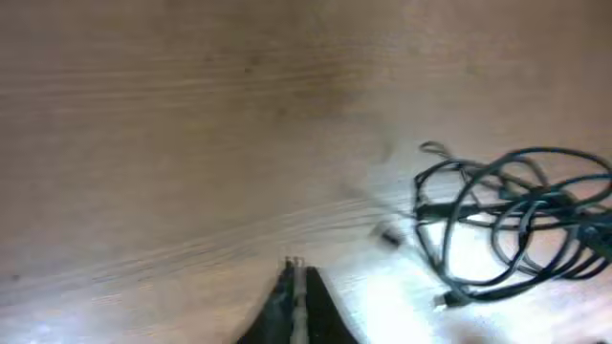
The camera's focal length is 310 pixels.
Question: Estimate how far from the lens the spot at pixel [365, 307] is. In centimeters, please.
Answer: Around 40 centimeters.

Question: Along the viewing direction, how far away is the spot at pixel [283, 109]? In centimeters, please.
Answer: About 33 centimeters from the camera.

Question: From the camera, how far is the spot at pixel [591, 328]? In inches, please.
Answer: Approximately 21 inches.

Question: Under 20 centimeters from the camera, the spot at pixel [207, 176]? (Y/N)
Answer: N

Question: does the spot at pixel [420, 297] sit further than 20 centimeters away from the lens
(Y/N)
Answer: Y

